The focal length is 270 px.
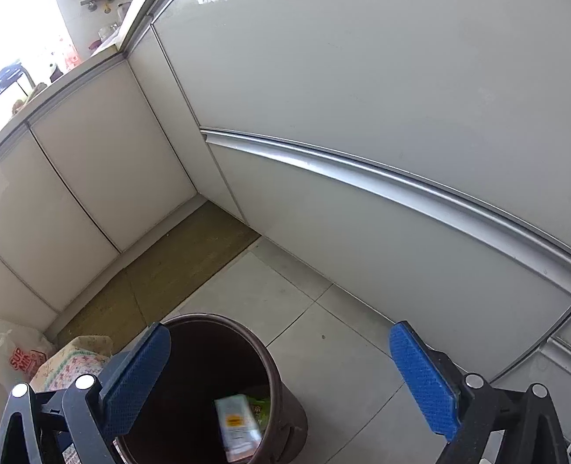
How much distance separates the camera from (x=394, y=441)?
371 mm

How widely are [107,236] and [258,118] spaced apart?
830 mm

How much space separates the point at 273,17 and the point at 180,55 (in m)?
0.30

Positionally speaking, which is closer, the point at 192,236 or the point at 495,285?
the point at 495,285

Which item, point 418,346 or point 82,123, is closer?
point 418,346

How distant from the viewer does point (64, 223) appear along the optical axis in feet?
2.43

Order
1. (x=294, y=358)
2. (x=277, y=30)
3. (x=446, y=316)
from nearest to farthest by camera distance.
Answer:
(x=277, y=30), (x=446, y=316), (x=294, y=358)

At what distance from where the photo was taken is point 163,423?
1.131ft

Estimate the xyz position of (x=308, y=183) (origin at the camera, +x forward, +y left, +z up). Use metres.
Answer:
(0.410, -0.035, 0.074)

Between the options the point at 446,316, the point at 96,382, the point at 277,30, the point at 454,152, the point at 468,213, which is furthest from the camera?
the point at 446,316

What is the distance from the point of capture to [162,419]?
0.35m

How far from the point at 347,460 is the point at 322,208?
1.569 feet

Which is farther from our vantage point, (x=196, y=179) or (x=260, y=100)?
(x=196, y=179)

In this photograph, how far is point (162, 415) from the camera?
0.35 m

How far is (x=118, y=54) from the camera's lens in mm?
644

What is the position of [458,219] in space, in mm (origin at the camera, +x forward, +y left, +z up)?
(228, -170, 15)

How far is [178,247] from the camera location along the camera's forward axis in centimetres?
98.8

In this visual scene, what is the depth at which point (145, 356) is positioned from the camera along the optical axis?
0.08 m

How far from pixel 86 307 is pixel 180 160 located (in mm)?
750

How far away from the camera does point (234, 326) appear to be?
331 mm

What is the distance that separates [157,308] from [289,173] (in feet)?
2.17

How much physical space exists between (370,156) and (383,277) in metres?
0.21

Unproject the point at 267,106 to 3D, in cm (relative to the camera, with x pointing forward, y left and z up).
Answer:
(35.5, 2.4, 17.9)
